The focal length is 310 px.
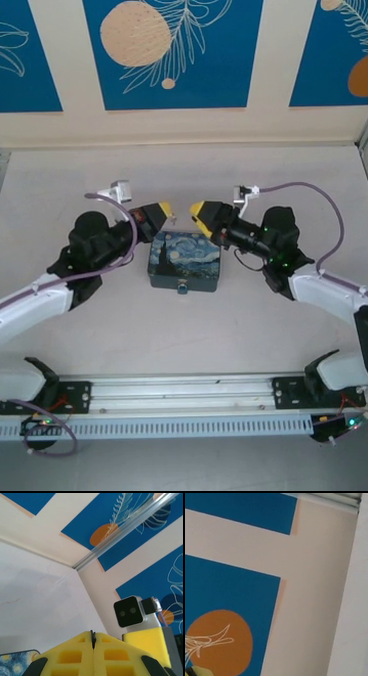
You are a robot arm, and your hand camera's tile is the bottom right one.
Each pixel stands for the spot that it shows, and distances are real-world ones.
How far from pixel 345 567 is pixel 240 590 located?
268 millimetres

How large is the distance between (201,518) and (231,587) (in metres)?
0.18

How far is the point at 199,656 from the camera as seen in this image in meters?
0.70

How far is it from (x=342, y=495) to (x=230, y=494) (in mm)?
274

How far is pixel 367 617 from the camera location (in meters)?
0.57

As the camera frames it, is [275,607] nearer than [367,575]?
No

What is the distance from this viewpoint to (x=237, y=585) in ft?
2.44

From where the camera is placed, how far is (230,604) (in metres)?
0.73

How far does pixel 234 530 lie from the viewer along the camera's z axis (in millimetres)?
767

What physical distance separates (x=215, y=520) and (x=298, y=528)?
202mm

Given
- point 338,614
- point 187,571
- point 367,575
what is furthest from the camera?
point 338,614

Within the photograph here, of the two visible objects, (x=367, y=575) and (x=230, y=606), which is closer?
(x=367, y=575)

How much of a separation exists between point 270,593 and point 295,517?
201 millimetres

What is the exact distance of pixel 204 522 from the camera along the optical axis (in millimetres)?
754

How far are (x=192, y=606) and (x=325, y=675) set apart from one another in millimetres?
356

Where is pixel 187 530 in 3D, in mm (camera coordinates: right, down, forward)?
(-212, -126, 742)

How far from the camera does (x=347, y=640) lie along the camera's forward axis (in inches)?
24.39

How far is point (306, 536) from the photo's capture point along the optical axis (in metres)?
0.80

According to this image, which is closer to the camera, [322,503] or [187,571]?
[187,571]

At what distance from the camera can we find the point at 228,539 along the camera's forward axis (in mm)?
760

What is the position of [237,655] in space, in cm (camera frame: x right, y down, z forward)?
(-9.1, 16.6, 71.4)

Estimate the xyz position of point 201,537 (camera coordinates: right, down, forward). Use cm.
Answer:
(-17.9, -11.1, 74.6)

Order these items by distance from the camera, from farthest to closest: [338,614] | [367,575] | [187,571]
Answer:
[338,614]
[187,571]
[367,575]
